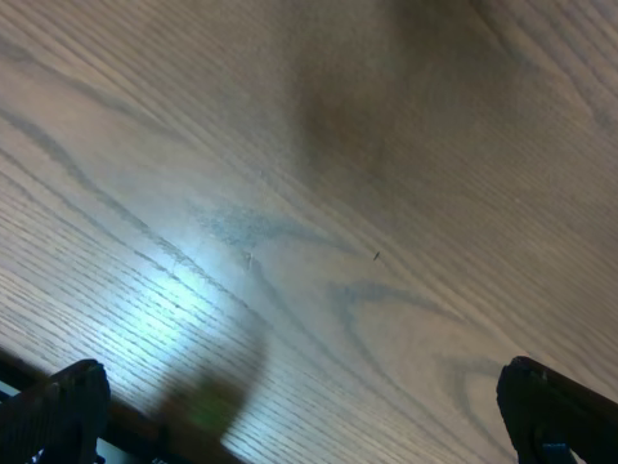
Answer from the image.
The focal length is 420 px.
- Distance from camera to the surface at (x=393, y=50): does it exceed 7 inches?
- Yes
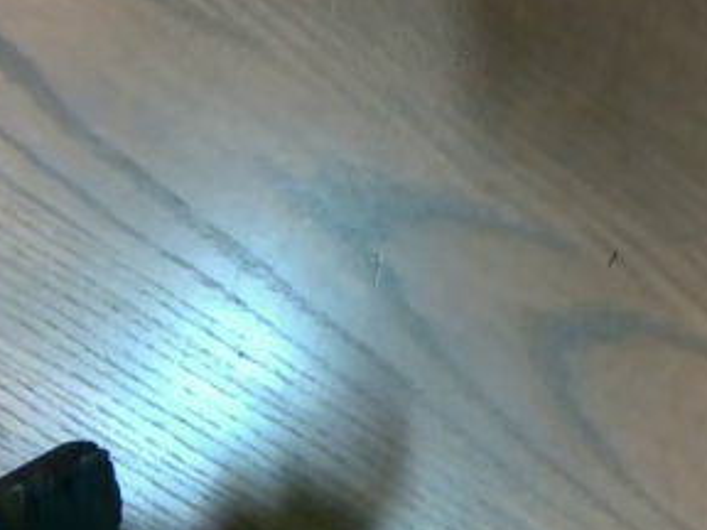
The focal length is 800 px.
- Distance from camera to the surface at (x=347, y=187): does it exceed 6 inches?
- Yes
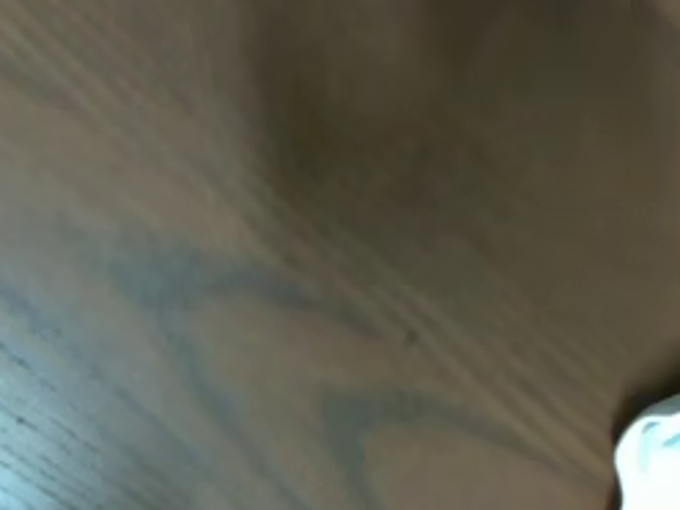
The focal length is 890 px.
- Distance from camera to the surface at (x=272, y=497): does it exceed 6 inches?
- Yes
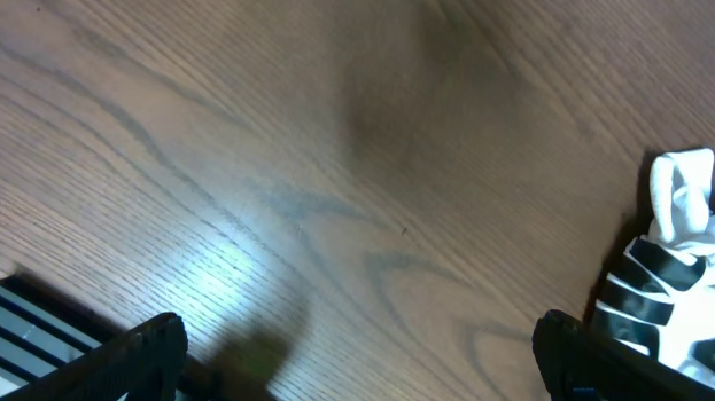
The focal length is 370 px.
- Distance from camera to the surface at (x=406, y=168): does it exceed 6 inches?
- Yes
